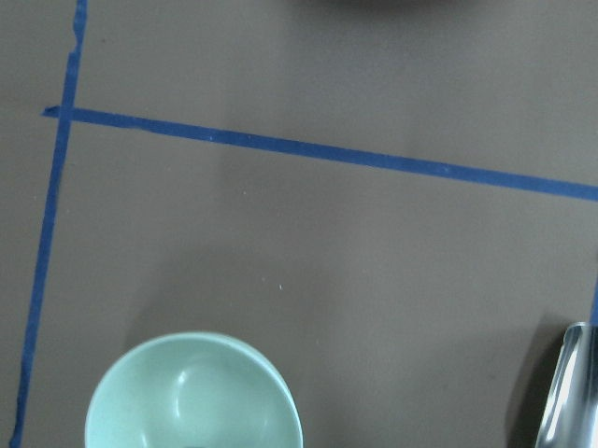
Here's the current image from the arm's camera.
distance from camera to point [505, 267] = 0.30 m
depth to point [447, 361] = 0.31 m
estimated depth of point [508, 209] = 0.30 m
spatial distance point [395, 288] to point [461, 321] = 0.05 m
estimated depth of point [272, 405] = 0.31 m
camera range to point [395, 288] = 0.31 m
